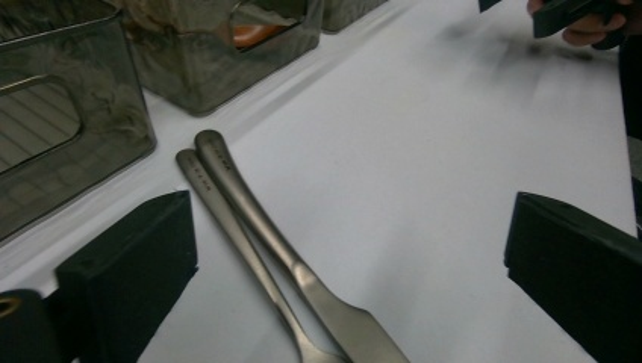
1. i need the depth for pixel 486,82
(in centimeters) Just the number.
29.1
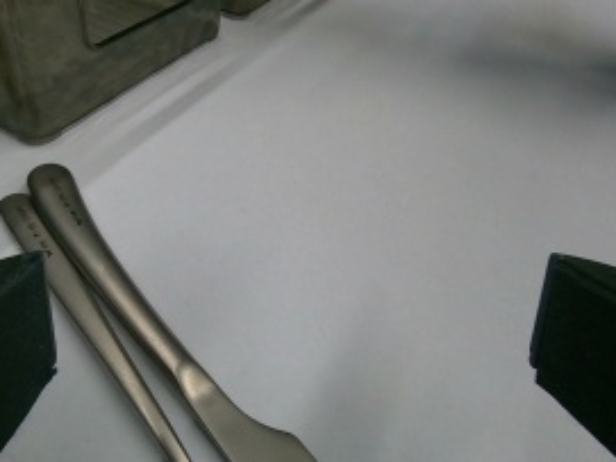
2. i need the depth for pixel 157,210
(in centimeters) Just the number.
18.9
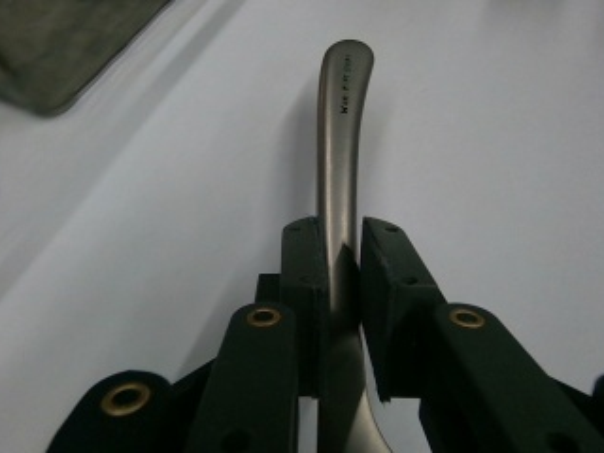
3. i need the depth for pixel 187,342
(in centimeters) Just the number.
12.1
